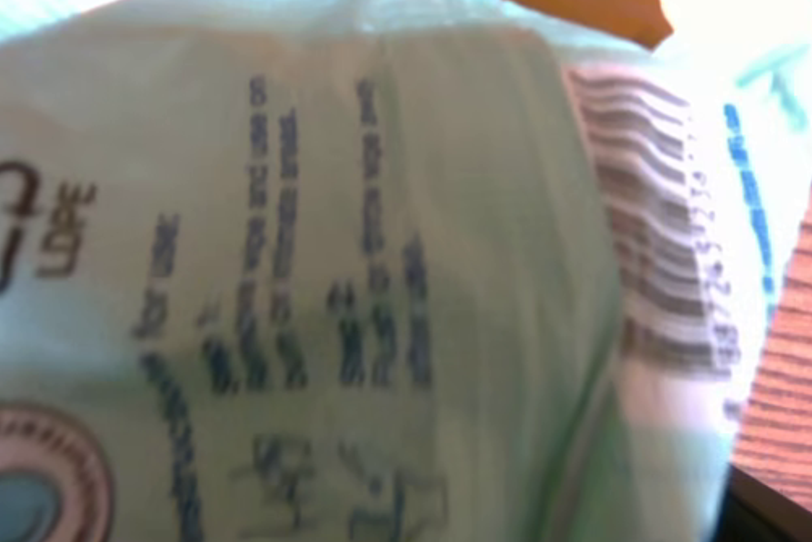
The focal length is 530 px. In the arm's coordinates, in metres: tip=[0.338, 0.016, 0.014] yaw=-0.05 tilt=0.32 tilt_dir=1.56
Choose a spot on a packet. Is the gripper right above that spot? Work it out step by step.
Packet: pixel (331, 299)
Where the gripper would land: (404, 406)
Offset right in the image ~ -0.009 m
Offset up in the image ~ 0.032 m
Image right, in the arm's axes = (cos(yaw), sin(yaw)) = (cos(-0.05), sin(-0.05)) = (0.999, -0.050)
Image up, in the arm's axes = (-sin(yaw), cos(yaw)) = (0.050, 0.999)
Move = offset right * image right + offset up * image up = -0.009 * (0.999, -0.050) + 0.032 * (0.050, 0.999) = (-0.007, 0.032) m
New position = tip + move = (0.338, 0.016) + (-0.007, 0.032) = (0.331, 0.048) m
Distance to move = sqrt((-0.007)**2 + 0.032**2) = 0.033 m
Lined up (within 0.02 m)? 0.033 >= 0.02, so no
